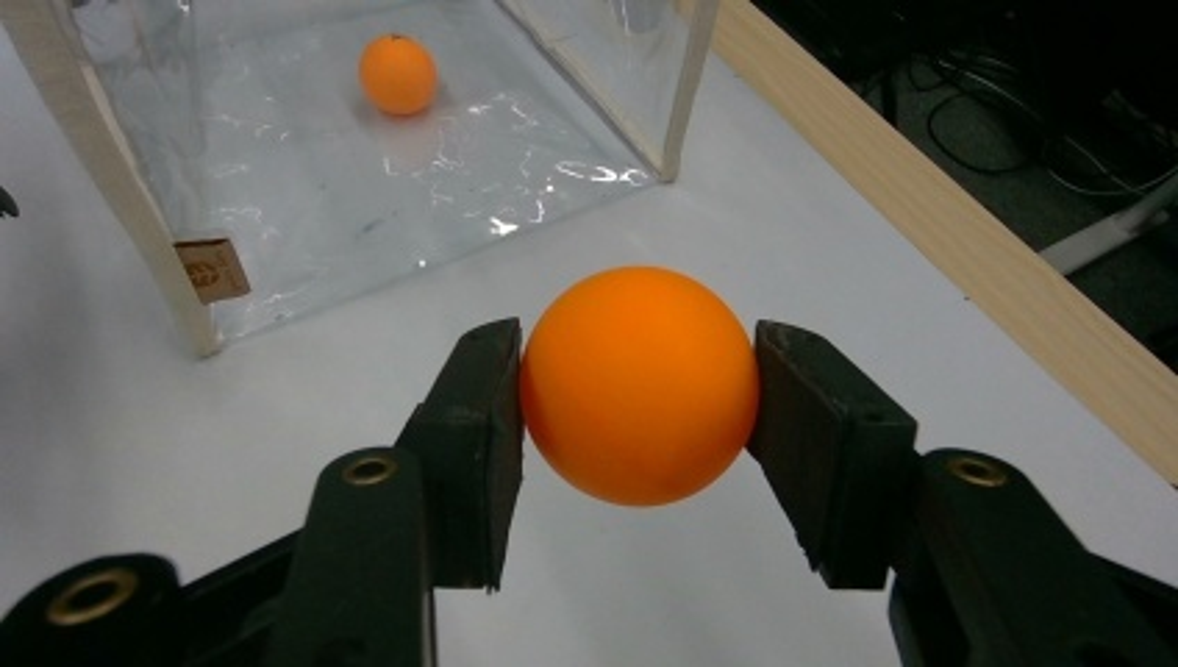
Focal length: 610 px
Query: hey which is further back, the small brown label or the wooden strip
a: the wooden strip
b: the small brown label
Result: a
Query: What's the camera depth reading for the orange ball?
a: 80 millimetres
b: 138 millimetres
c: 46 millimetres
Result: a
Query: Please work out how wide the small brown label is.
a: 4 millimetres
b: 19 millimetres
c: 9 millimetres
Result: b
